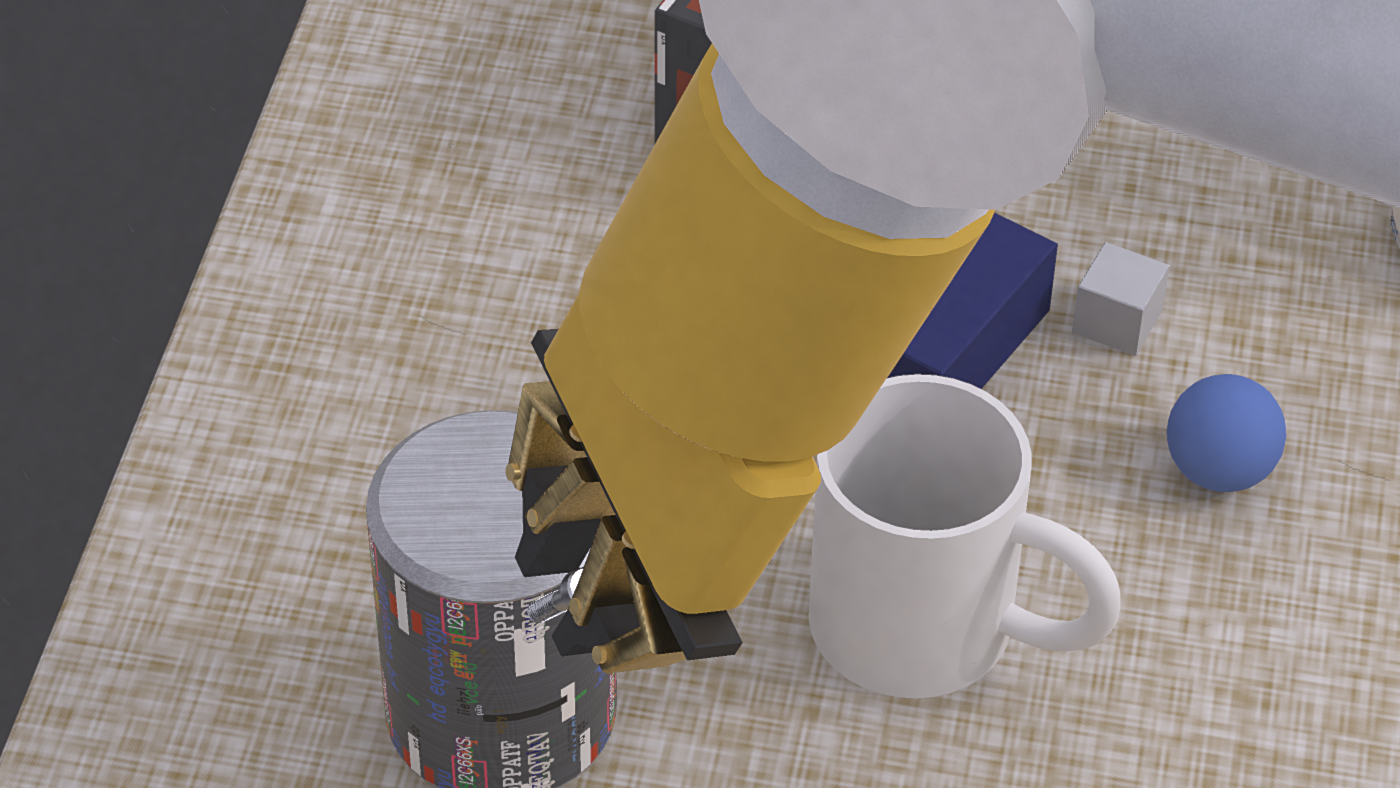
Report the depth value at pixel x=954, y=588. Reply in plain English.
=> It's about 111.3 cm away.
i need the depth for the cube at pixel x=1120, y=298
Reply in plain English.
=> That's 123.7 cm.
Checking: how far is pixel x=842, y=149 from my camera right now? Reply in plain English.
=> Around 76.2 cm.
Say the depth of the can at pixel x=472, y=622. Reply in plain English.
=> Its depth is about 105.1 cm.
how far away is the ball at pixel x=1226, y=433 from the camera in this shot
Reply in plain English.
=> It's about 118.3 cm away.
